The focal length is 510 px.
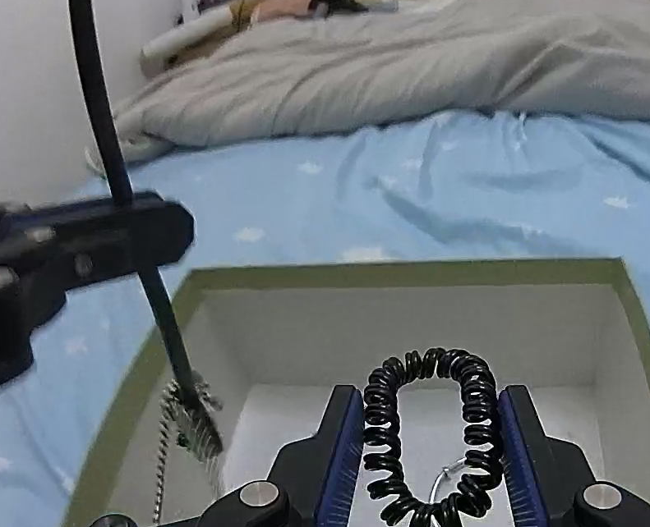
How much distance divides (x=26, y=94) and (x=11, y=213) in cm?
123.6

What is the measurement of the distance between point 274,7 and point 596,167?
1.168 meters

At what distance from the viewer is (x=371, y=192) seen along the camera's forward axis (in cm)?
52.0

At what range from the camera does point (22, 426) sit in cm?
37.2

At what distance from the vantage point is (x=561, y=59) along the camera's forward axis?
1.769ft

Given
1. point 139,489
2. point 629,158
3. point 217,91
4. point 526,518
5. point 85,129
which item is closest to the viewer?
point 526,518

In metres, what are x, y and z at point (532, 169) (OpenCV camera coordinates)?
(0.211, -0.099, 0.486)

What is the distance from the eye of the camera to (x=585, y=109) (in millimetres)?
545

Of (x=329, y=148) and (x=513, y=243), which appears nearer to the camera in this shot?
(x=513, y=243)

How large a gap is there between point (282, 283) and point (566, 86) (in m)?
0.466

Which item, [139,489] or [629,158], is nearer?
[139,489]

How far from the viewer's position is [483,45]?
1.943ft

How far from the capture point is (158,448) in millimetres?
247

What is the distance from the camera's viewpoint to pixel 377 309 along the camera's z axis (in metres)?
0.277

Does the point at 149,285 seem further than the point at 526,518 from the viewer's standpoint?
Yes

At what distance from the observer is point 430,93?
609 millimetres

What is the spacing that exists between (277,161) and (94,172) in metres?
0.351

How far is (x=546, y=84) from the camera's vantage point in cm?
55.8

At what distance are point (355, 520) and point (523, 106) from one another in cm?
53.1

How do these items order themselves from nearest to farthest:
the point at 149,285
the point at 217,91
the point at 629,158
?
the point at 149,285
the point at 629,158
the point at 217,91

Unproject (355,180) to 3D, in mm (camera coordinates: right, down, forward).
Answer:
(32, -91, 550)

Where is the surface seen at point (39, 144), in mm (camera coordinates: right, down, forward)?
(-752, -301, 1136)

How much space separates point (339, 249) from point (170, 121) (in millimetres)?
417
